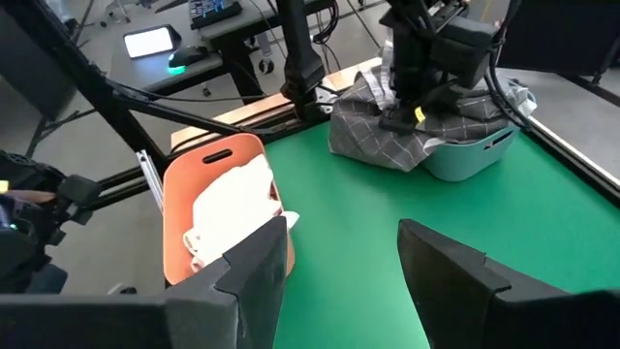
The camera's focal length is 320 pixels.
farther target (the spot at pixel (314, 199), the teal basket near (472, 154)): The spot at pixel (314, 199).
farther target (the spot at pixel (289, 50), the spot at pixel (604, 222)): The spot at pixel (289, 50).
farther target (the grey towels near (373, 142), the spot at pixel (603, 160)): The spot at pixel (603, 160).
